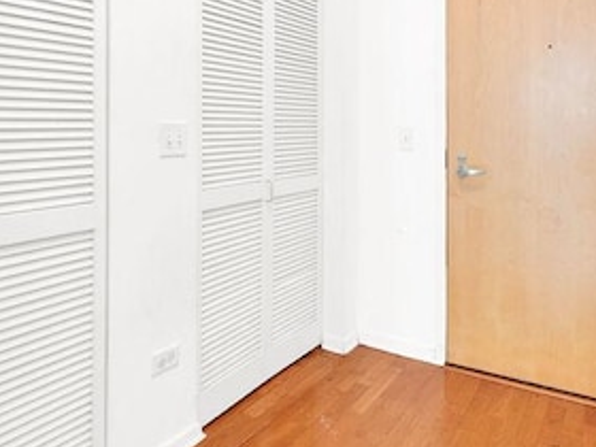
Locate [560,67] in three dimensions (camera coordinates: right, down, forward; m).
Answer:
(1.19, -0.71, 2.25)

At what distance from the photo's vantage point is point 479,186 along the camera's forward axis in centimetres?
256

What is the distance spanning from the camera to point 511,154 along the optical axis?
2.44 metres

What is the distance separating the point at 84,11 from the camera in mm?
1531

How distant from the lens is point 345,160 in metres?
2.85

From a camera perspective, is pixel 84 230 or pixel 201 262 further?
pixel 201 262

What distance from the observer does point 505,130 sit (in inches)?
96.0

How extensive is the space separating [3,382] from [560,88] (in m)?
2.36

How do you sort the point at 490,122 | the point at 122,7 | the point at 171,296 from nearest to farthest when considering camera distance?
1. the point at 122,7
2. the point at 171,296
3. the point at 490,122

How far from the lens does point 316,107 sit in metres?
2.71

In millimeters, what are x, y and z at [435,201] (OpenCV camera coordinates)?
(709, -135, 2687)

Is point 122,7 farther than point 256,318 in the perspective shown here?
No

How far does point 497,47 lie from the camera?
7.82ft

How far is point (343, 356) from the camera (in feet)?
9.58

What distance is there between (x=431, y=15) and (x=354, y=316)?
1.68m

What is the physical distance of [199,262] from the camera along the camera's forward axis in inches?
82.6

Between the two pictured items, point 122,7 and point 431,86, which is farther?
point 431,86

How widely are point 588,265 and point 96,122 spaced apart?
211 centimetres

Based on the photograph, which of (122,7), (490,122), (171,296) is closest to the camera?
(122,7)

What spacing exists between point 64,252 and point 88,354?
0.34 m

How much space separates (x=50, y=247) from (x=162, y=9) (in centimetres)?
88

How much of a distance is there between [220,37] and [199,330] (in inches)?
46.3

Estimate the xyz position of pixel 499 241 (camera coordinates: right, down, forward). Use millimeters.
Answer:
(972, 66, 2546)
